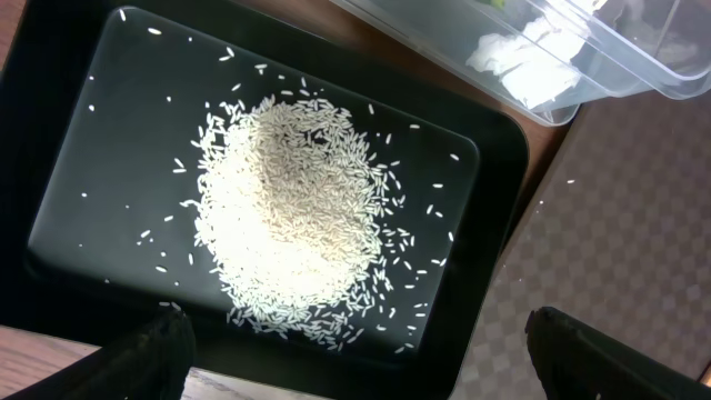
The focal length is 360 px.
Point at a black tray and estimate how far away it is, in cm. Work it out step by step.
Pixel: (70, 307)
Opposite edges: (208, 368), (284, 26)
Size in the image = sqrt((284 - 208)**2 + (368 - 26)**2) = 350 px
True size ~ 19.1 cm
Distance = focal length * true size / size in the image = 360 * 19.1 / 350 = 19.6 cm
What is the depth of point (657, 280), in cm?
28.5
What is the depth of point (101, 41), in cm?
20.6
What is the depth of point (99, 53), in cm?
20.6
